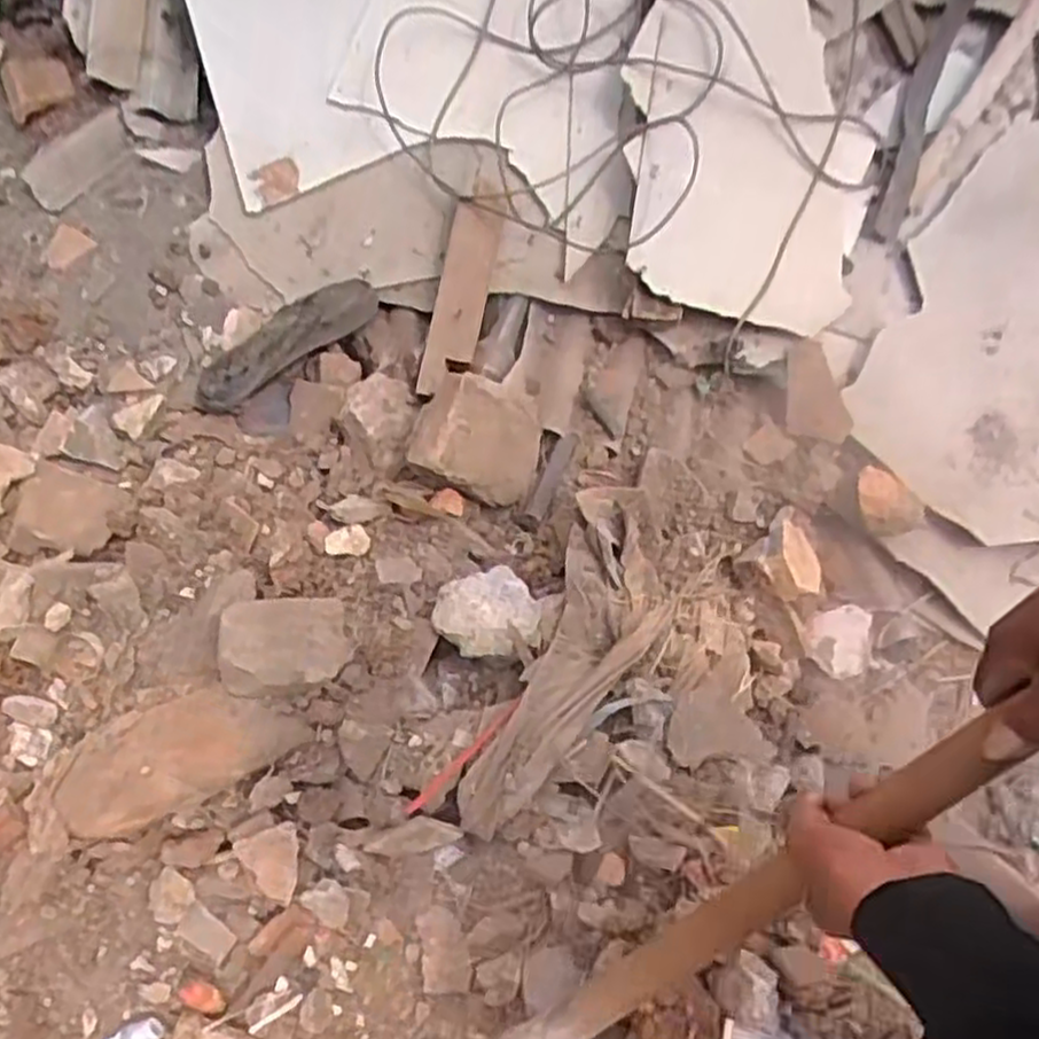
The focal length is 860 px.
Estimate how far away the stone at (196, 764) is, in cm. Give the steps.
Endpoints: (66, 830), (294, 716)
Actual size ≈ 24.6 cm
Apparent size = sqrt((294 - 66)^2 + (830 - 716)^2) = 255 px
Distance = focal length * actual size / apparent size = 860 * 24.6 / 255 = 83.0 cm
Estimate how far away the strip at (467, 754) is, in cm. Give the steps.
Endpoints: (521, 698), (408, 816)
Actual size ≈ 16.7 cm
Apparent size = sqrt((521 - 408)^2 + (816 - 698)^2) = 163 px
Distance = focal length * actual size / apparent size = 860 * 16.7 / 163 = 88.1 cm
